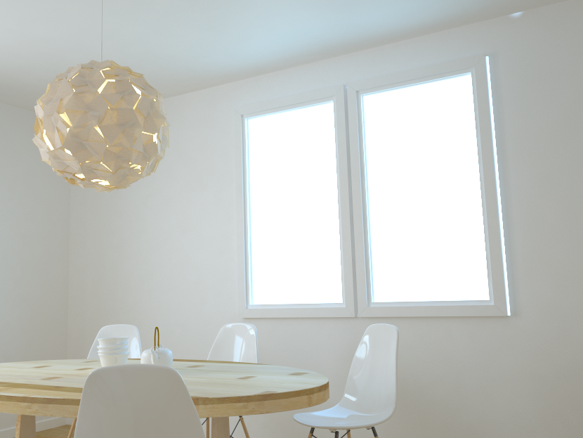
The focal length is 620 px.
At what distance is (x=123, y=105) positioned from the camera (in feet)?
9.08

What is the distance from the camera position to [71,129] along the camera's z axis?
2.70m

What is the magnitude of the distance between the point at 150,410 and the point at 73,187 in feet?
14.2

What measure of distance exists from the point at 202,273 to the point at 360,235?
4.51 feet

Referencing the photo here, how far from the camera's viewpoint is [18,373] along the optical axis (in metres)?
3.04

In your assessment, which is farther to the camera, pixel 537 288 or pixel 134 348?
pixel 134 348

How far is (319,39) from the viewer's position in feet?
13.3

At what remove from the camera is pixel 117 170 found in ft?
9.36

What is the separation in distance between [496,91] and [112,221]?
3311 mm

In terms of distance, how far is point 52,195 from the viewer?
18.0 feet

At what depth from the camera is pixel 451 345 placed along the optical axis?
3798 millimetres

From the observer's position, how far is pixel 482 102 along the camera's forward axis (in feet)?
12.4

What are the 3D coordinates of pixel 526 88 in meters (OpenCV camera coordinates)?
(1.40, -0.78, 3.69)

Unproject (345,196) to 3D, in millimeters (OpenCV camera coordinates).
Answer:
(365, -152, 4180)

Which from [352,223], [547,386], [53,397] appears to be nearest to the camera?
[53,397]

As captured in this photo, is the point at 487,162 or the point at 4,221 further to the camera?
the point at 4,221

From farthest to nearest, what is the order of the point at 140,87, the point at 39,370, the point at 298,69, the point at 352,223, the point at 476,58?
the point at 298,69, the point at 352,223, the point at 476,58, the point at 39,370, the point at 140,87

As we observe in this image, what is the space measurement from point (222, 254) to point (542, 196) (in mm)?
2305

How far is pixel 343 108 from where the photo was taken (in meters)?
4.24

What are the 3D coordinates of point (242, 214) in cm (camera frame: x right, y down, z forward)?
(-36, -3, 460)

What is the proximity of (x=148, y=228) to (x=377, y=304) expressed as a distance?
6.91 ft

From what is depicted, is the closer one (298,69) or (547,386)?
(547,386)

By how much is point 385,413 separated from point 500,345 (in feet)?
3.39
